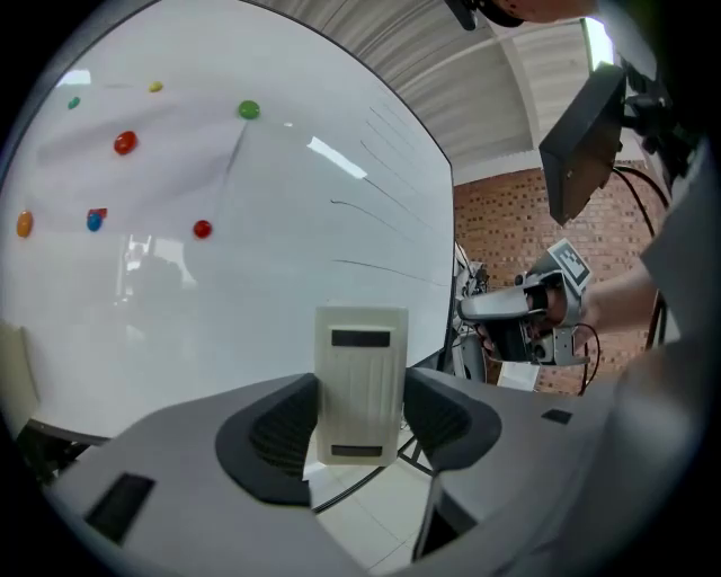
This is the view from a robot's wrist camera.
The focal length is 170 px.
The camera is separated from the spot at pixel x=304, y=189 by 24.4 cm.
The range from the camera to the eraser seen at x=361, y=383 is 8.5 cm.
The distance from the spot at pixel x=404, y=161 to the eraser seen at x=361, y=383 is 57.1 cm.
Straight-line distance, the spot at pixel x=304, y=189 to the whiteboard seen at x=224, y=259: 16.0 cm.
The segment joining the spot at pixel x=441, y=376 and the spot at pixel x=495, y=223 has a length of 230.7 cm.
